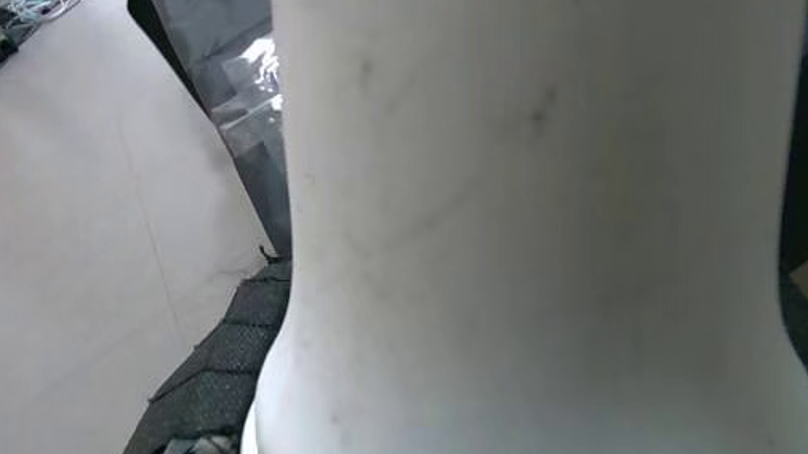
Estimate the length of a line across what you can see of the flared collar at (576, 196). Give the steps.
Actual size: about 4.5 cm
Edge pixels: (290, 196), (781, 196)
Size in pixels = 781 - 290 = 491 px
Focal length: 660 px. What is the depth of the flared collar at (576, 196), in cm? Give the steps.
Distance from the camera = focal length * actual size / size in pixels = 660 * 4.5 / 491 = 6.0 cm
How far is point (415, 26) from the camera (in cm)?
4.9
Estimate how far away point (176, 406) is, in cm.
6.8
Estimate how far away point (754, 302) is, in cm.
5.9
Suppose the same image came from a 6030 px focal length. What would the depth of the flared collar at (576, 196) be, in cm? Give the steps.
Distance from the camera = focal length * actual size / size in pixels = 6030 * 4.5 / 491 = 55.3 cm
